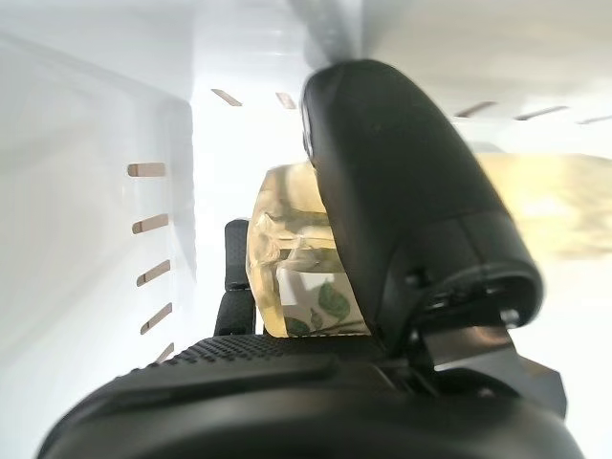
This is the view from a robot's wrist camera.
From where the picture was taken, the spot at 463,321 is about 2 inches away.
